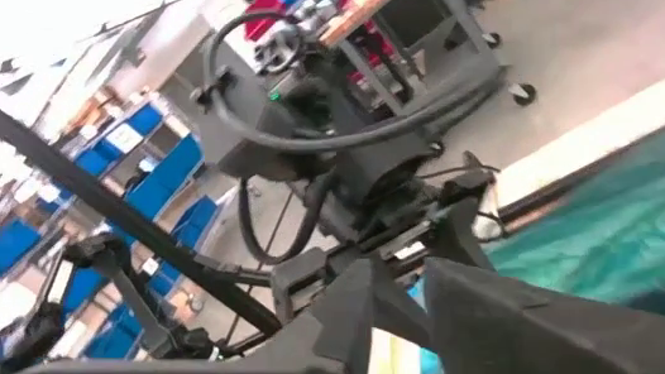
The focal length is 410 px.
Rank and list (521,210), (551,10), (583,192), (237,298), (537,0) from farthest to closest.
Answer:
1. (537,0)
2. (551,10)
3. (237,298)
4. (521,210)
5. (583,192)

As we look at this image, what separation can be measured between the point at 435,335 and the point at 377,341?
563 millimetres

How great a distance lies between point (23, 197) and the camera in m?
3.287

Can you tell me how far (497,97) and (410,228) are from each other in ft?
8.687

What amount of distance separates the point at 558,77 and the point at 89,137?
383.2cm

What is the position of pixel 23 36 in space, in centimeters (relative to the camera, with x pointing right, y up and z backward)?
(-287.7, 140.6, -402.8)

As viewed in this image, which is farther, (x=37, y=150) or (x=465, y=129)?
(x=465, y=129)

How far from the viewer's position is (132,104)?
441.5 cm

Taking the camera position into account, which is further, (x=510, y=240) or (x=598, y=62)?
(x=598, y=62)

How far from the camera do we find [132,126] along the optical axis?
4.276m

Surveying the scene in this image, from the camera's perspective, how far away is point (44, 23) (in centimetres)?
412.2

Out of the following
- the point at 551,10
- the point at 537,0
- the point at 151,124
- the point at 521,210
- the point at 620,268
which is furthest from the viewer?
the point at 151,124

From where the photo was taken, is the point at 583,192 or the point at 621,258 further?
the point at 583,192

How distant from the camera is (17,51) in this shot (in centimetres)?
400.8

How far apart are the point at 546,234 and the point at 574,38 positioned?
8.320ft

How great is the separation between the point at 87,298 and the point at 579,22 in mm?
4359

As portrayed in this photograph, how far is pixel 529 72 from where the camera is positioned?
255.7 centimetres

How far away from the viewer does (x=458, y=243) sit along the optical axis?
268mm

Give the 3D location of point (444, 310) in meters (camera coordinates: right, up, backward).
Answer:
(0.024, -0.027, -0.086)

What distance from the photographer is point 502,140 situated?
2234 millimetres

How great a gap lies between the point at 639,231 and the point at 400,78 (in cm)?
293.6

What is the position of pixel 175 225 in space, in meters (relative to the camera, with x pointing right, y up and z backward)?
(-1.674, -0.415, -4.449)

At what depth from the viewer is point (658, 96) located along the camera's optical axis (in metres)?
0.541
